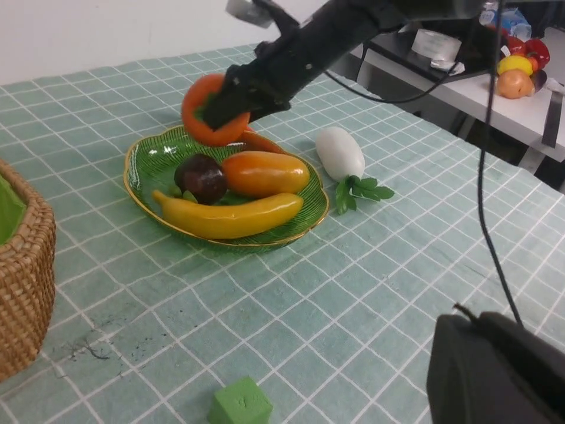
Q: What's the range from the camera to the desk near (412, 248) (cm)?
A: 74.0
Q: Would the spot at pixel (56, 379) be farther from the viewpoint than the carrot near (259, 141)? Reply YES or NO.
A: NO.
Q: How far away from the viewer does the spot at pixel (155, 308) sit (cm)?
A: 53.1
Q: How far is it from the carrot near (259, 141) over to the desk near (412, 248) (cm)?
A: 26.2
